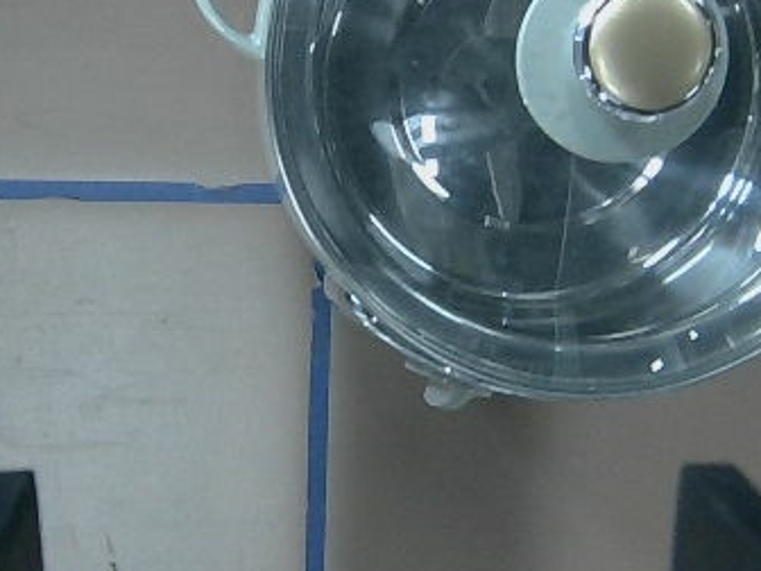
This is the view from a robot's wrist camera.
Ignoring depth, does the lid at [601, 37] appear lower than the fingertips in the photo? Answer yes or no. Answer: no
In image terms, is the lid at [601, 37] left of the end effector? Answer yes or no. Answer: no
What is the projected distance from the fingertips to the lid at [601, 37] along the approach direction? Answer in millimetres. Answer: approximately 181 mm
